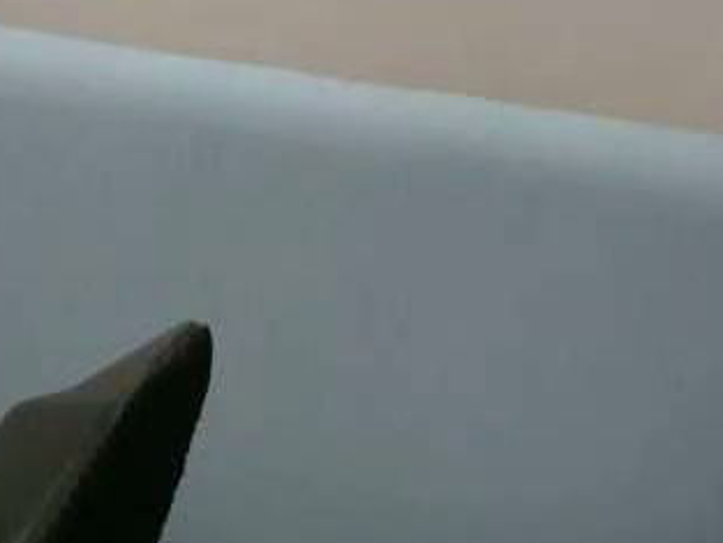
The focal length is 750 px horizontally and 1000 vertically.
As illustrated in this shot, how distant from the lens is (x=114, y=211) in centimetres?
77.7

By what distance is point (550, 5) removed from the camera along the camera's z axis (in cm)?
81.5

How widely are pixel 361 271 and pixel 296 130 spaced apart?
0.12 meters

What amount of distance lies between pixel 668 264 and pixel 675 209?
1.55 inches

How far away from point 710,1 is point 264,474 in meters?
0.60

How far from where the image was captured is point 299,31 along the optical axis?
865 millimetres

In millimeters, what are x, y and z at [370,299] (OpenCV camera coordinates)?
(10, 21, 745)

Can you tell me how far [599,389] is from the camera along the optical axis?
71.8cm

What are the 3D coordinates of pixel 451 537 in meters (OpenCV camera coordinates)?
(0.092, 0.205, 0.761)

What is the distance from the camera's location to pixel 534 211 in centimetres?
71.1

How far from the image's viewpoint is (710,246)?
68.8 cm

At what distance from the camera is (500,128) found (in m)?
0.73

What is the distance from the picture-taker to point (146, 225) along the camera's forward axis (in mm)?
774

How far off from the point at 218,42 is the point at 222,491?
37.1 cm

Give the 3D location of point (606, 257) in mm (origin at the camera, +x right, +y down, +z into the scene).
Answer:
(233, -10, 704)

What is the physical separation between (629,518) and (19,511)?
73.3 centimetres

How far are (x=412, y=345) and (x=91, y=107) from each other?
352mm

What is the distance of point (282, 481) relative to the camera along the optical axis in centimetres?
78.2
